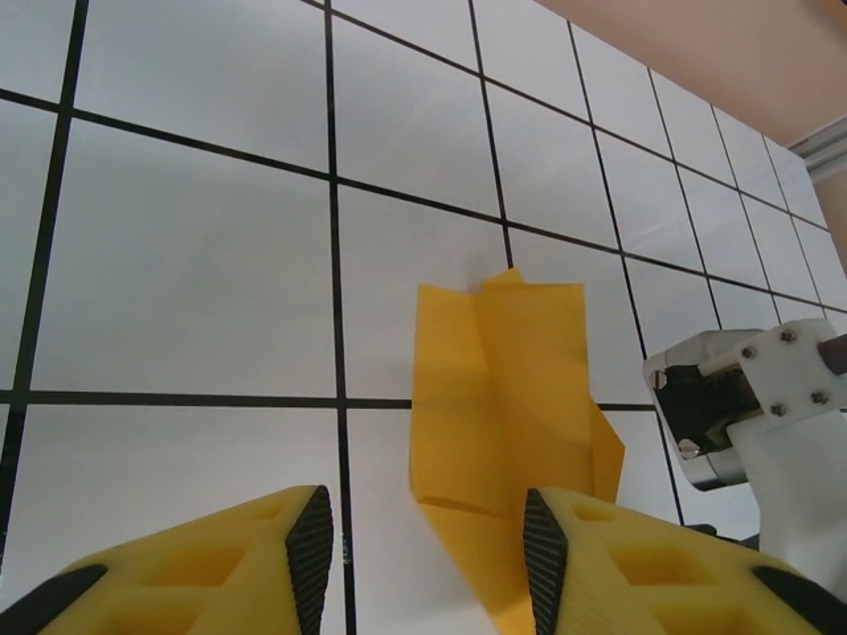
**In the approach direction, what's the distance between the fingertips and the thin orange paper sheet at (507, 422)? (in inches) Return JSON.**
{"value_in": 4.8}

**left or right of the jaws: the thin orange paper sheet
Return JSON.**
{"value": "right"}

